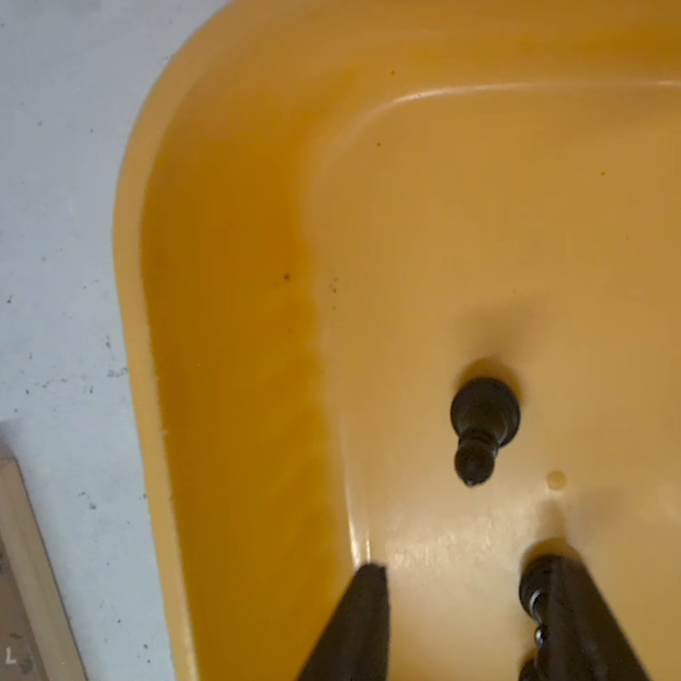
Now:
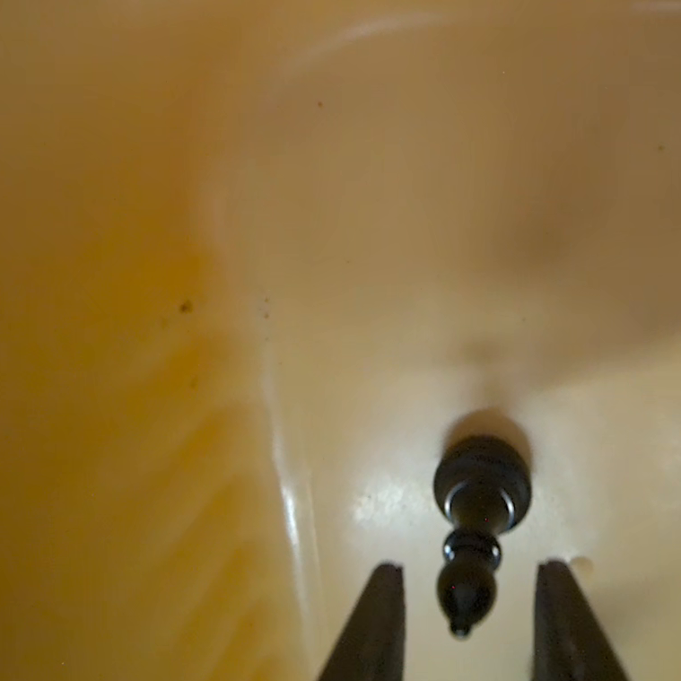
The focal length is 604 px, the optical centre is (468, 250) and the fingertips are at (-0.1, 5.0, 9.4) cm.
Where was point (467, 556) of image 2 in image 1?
[476, 443]
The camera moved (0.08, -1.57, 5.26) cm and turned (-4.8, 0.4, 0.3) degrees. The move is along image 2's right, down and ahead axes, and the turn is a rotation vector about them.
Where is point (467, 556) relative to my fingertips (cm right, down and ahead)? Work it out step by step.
In image 1: (476, 443)
Lens distortion: small
Without the rotation = (476, 443) rotated by (4.8, -0.4, -0.3) degrees = (473, 389)
Parallax in y = 389 - 556 = -167 px
Pixels from centre = 389 - 250 = 139 px
Depth = (focal length * move down - pixels from centre * move ahead) / parallax = (604 * (-1.57) - 139 * 5.26) / (-167) = (-948.28 - 731.14) / (-167) = -1679.42 / (-167) = 10.1 cm
Right of the camera ≈ 0.0 cm
Down from the camera ≈ 4.8 cm
Offset = (right, down, depth) - fingertips = (0.0, 4.8, 10.1) - (-0.1, 5.0, 9.4) = (0.1, -0.2, 0.7) cm
Between the fingers? maybe
